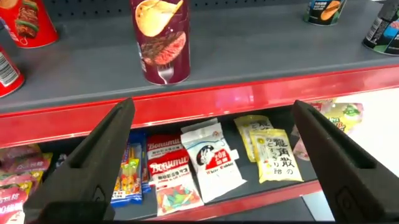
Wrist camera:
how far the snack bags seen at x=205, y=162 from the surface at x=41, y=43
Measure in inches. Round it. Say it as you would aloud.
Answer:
eighteen inches
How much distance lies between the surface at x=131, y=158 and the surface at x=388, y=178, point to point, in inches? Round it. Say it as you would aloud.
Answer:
twenty-five inches
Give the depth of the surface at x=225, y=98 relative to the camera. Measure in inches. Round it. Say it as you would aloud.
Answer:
eleven inches
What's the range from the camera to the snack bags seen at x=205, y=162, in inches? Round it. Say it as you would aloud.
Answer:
twenty-four inches
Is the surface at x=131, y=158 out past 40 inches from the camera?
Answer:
no
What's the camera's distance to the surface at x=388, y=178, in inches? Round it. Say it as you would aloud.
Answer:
three inches
